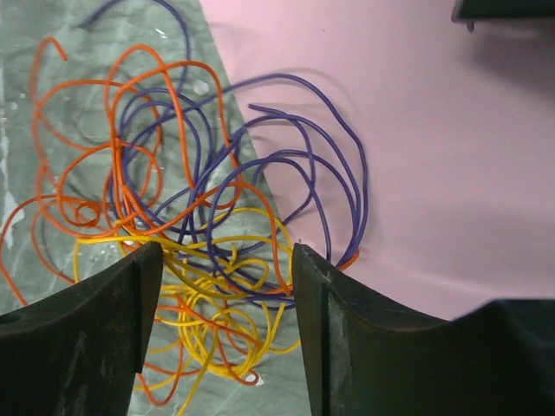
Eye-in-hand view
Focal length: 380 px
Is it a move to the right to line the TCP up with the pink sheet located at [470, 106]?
Yes
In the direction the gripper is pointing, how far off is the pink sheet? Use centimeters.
4.0
